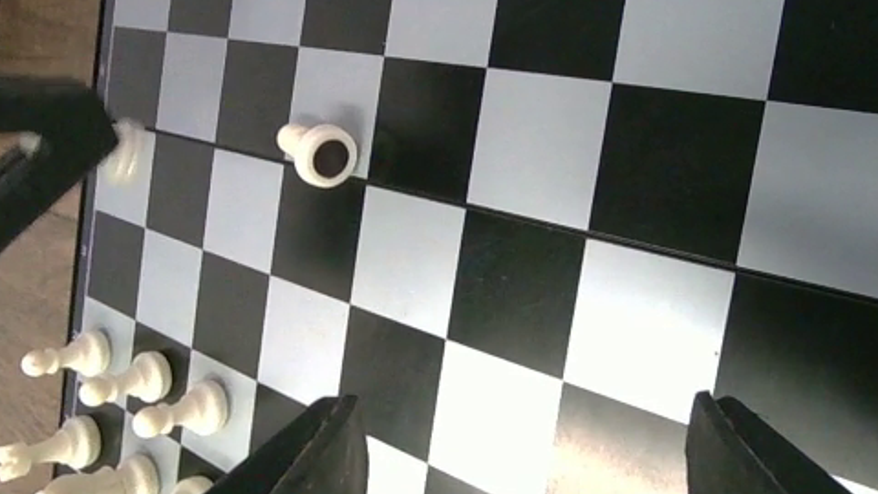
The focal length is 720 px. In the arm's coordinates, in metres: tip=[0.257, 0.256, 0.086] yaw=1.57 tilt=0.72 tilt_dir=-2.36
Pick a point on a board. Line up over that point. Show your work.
Board: pixel (686, 149)
Where the gripper would land: (671, 365)
Offset right in the picture ≈ 0.004 m
Offset up in the picture ≈ 0.042 m
Picture right, in the arm's axes = (cos(yaw), sin(yaw)) = (cos(1.57), sin(1.57)) = (0.001, 1.000)
Picture up, in the arm's axes = (-sin(yaw), cos(yaw)) = (-1.000, 0.001)
Move = offset right * picture right + offset up * picture up = 0.004 * (0.001, 1.000) + 0.042 * (-1.000, 0.001) = (-0.042, 0.004) m
Target = tip + move = (0.257, 0.256) + (-0.042, 0.004) = (0.215, 0.260) m
Length of the move = sqrt((-0.042)^2 + 0.004^2) = 0.042 m
Lined up to begin with (within 0.02 m)? 0.042 >= 0.02, so no
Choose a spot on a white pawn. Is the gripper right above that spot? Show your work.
White pawn: pixel (202, 410)
Where the gripper would land: (671, 365)
Offset right in the picture ≈ -0.140 m
Offset up in the picture ≈ -0.028 m
Picture right, in the arm's axes = (cos(yaw), sin(yaw)) = (cos(1.57), sin(1.57)) = (0.001, 1.000)
Picture up, in the arm's axes = (-sin(yaw), cos(yaw)) = (-1.000, 0.001)
Move = offset right * picture right + offset up * picture up = -0.140 * (0.001, 1.000) + (-0.028) * (-1.000, 0.001) = (0.028, -0.140) m
Target = tip + move = (0.257, 0.256) + (0.028, -0.140) = (0.285, 0.116) m
Length of the move = sqrt(0.028^2 + (-0.140)^2) = 0.143 m
Lined up (within 0.02 m)? 0.143 >= 0.02, so no
